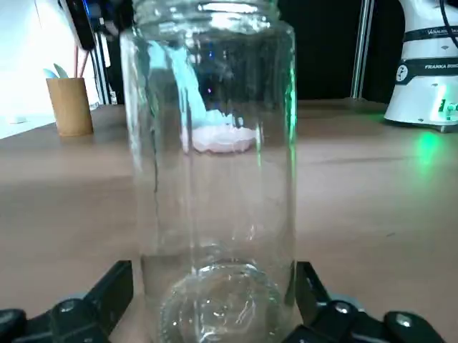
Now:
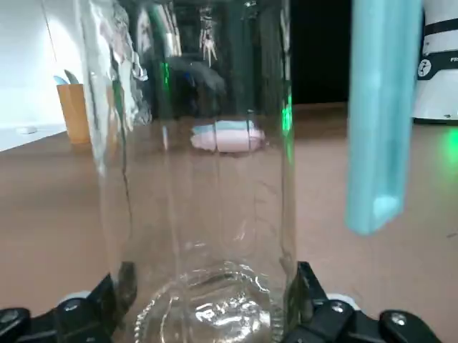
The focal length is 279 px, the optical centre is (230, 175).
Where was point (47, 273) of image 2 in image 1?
[36, 261]
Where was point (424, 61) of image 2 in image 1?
[402, 67]
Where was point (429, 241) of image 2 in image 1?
[371, 239]
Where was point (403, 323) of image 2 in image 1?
on the gripper
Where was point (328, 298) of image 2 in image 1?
on the gripper
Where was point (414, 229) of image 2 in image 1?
[362, 228]
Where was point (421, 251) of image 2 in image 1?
[362, 247]
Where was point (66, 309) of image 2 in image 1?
on the gripper
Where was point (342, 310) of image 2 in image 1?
on the gripper
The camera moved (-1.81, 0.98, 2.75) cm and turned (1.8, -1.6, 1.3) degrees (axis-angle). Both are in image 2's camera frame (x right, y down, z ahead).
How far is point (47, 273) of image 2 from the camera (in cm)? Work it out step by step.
Match in image 1: (36, 261)
Lens distortion: small
Corrected for the turn = (36, 261) rotated by (-1.8, 1.6, -1.3) degrees = (47, 273)
Shift in x = 47 - 47 = 0 px, too small to triangulate
Depth ≈ 18.8 cm
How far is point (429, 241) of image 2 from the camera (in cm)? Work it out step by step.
Match in image 1: (371, 239)
Lens distortion: small
Corrected for the turn = (371, 239) rotated by (-1.8, 1.6, -1.3) degrees = (384, 246)
Shift in x = 384 - 429 = -45 px
Pixels from centre = 384 - 230 = 154 px
Depth = (focal length × move right - pixels from centre × move ahead) / shift = (279 × (-1.81) - 154 × 2.75) / (-45) = (-504.99 - 423.5) / (-45) = -928.49 / (-45) = 20.6 cm
